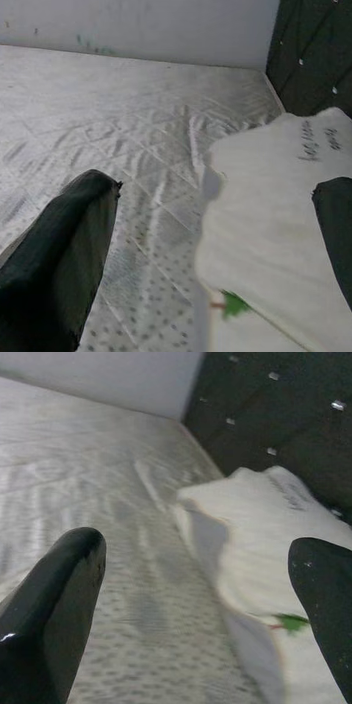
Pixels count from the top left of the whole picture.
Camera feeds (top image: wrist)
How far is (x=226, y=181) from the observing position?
468 millimetres

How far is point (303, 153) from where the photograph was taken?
1.443 feet

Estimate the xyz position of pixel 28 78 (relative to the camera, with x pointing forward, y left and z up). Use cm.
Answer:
(105.0, 49.5, 32.7)

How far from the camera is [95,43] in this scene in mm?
1306

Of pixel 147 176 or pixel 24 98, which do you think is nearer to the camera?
pixel 147 176

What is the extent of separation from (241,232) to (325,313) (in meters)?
0.13

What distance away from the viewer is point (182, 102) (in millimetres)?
970

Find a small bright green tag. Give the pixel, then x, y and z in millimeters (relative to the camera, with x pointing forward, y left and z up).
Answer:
[235,304], at (308, -61, -131)

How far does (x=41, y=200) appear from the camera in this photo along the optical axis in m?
0.58

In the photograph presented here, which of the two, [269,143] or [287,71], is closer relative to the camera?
[269,143]

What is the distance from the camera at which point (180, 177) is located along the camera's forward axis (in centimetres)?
66.3

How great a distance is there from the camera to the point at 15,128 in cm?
78.4

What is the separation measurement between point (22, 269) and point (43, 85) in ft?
3.56

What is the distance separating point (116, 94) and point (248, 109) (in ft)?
1.40

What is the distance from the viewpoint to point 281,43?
1.06 metres

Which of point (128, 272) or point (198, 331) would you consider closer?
point (198, 331)

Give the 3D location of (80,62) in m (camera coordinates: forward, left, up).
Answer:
(1.220, 0.377, 0.448)

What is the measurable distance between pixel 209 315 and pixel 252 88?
93.0 cm
